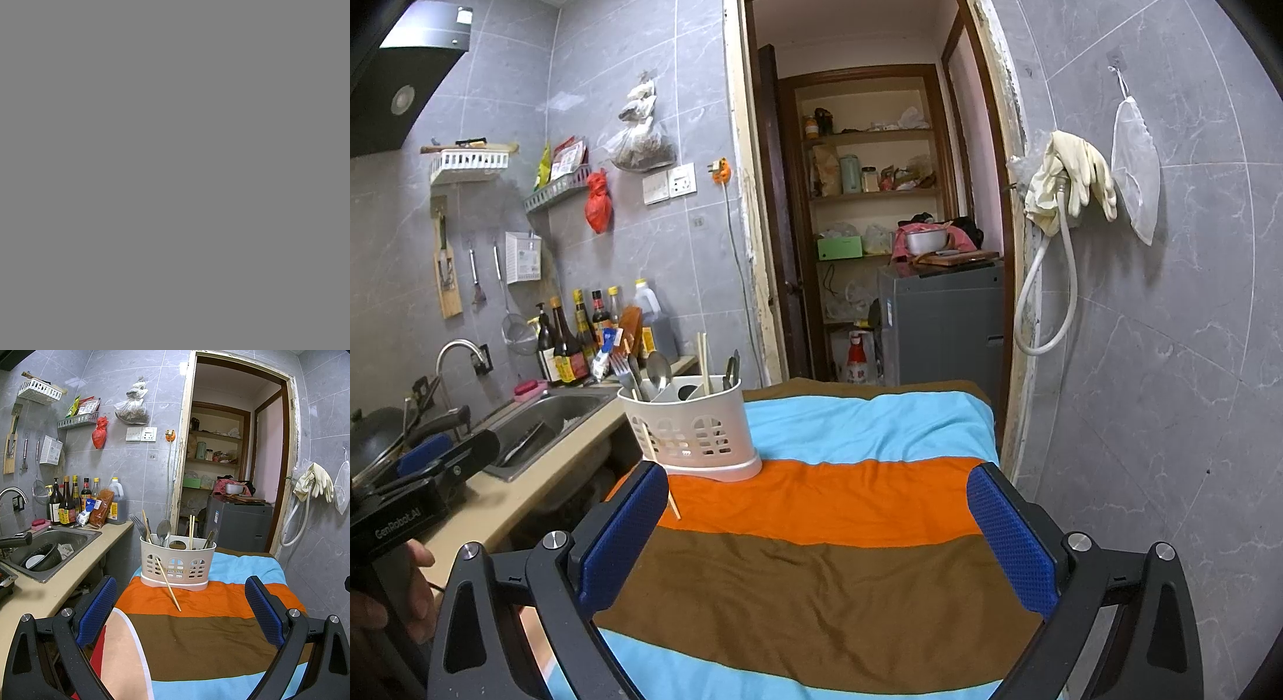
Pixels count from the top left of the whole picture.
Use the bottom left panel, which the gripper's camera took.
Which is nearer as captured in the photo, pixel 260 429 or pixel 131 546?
pixel 131 546

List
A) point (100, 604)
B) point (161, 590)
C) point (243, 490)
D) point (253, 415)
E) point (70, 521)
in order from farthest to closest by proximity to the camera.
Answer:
1. point (253, 415)
2. point (243, 490)
3. point (70, 521)
4. point (161, 590)
5. point (100, 604)

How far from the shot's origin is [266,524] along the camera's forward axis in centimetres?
131.8

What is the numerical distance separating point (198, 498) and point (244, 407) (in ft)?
4.923

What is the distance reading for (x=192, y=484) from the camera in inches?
77.84

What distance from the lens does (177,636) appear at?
269 millimetres

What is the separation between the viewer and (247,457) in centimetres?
190.6

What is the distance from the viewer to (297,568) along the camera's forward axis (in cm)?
82.8

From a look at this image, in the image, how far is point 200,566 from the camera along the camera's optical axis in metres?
0.394

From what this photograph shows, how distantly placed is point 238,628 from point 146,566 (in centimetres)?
27.1

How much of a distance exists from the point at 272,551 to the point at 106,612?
1.172 metres

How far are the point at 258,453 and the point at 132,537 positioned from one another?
1709 mm

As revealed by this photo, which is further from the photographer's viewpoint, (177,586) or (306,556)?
(306,556)

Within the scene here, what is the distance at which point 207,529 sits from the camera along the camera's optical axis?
162.2 centimetres

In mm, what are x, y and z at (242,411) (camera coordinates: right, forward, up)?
(899, 1727, 1572)

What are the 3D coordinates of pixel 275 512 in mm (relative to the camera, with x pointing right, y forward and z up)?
(700, 1004, 96)

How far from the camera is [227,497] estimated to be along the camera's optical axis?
151.8 centimetres
